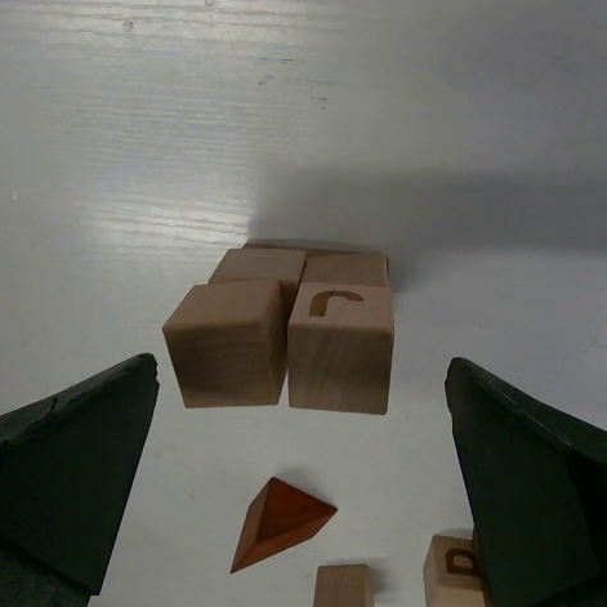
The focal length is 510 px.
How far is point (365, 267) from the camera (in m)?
0.18
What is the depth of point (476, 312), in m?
0.21
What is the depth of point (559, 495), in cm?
7.9
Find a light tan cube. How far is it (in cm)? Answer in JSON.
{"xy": [223, 331], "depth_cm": 14.4}
